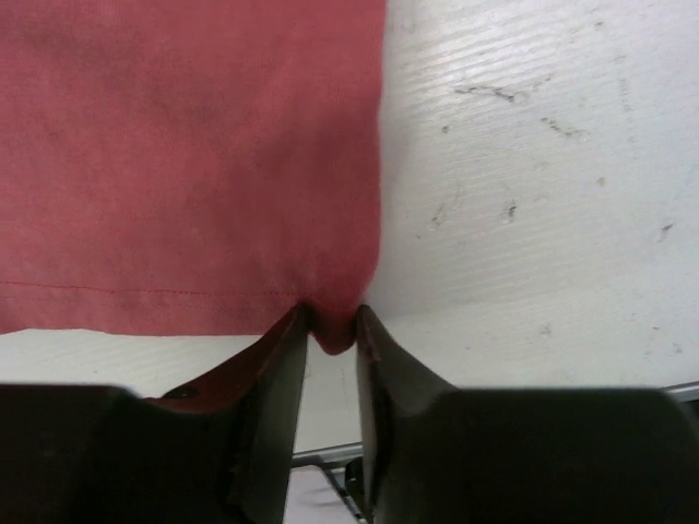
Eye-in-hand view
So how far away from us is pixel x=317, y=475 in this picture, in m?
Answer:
about 0.214m
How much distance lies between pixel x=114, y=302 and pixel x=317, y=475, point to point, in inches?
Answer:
about 5.2in
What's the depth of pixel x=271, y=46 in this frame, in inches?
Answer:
about 3.9in
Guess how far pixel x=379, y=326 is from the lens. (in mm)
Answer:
about 122mm
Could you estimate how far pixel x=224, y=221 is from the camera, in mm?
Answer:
about 128mm
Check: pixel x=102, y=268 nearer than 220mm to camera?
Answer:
yes
